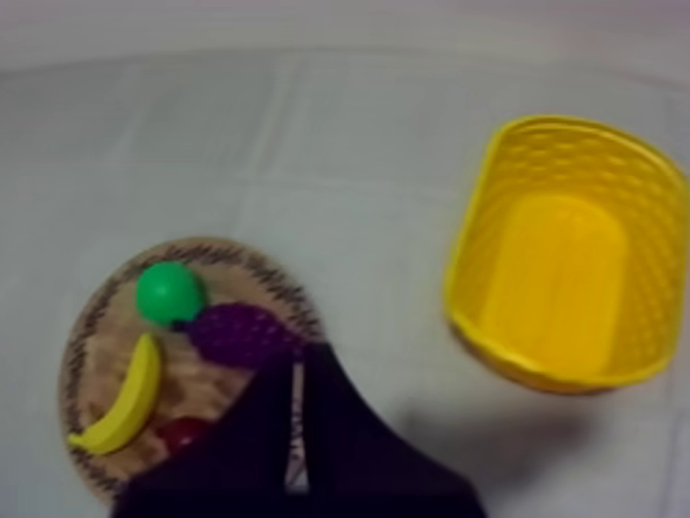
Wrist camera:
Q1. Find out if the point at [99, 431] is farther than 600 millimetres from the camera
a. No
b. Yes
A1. a.

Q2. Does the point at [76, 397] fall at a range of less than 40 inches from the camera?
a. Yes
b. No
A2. a.

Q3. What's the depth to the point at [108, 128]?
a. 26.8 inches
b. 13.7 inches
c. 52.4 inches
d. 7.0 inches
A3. a.

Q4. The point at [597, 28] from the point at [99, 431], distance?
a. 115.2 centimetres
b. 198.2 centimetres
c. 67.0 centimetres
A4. c.

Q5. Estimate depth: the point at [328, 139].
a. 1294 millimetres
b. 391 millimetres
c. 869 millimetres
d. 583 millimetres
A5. d.

